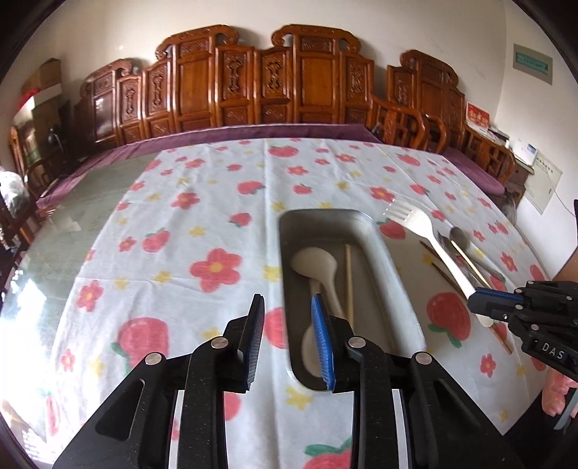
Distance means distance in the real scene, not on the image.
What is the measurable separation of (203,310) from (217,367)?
18.4cm

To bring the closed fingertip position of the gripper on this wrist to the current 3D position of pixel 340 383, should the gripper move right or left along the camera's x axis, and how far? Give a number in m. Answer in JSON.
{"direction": "right", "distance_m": 0.018}

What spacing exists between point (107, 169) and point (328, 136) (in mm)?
946

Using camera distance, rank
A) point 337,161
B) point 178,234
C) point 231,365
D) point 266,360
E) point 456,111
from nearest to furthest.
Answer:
point 231,365 → point 266,360 → point 178,234 → point 337,161 → point 456,111

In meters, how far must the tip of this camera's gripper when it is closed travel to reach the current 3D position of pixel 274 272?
0.146

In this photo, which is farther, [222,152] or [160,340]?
[222,152]

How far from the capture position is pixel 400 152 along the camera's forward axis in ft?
2.000

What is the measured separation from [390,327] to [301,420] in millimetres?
139

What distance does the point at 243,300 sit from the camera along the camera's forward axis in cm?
24.6

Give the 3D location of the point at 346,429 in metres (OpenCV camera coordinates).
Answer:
(0.053, 0.171, 0.147)

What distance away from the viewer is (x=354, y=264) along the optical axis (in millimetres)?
287

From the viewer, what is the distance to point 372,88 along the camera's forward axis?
1.022 meters

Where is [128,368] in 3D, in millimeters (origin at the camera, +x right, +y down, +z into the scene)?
(-179, 137, 171)

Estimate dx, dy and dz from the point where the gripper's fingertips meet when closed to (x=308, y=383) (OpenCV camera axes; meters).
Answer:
(0.015, 0.067, 0.010)

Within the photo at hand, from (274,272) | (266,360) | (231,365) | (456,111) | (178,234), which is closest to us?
(231,365)

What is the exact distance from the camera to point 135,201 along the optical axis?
1.270ft

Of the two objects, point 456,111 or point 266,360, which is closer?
point 266,360

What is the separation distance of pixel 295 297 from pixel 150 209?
12.80 inches

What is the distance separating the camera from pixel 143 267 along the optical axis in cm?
27.1

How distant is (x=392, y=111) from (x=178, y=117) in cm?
117.5

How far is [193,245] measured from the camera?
0.305 m

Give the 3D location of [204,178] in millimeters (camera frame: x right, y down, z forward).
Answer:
(-182, -145, 441)

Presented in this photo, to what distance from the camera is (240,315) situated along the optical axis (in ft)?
0.765

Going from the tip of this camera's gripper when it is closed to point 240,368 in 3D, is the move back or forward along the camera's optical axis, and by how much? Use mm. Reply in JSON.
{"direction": "back", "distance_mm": 60}

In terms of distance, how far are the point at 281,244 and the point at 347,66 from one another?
51.06 inches

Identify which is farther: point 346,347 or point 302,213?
point 302,213

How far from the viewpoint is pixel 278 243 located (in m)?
0.233
